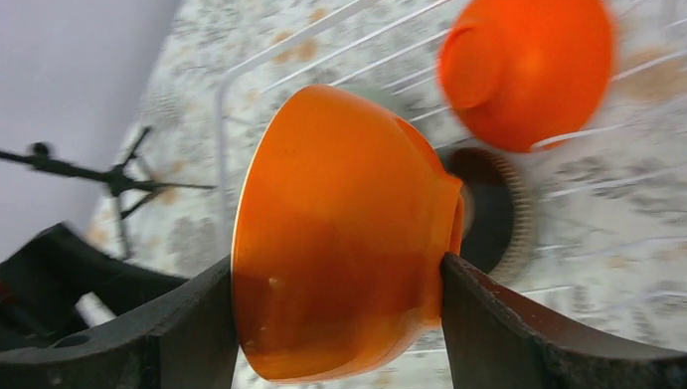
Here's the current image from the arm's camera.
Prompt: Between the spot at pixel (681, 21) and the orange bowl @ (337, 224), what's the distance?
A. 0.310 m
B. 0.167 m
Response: A. 0.310 m

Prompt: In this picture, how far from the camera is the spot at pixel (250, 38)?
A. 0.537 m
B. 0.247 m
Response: A. 0.537 m

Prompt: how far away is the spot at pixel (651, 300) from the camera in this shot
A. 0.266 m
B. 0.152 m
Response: A. 0.266 m

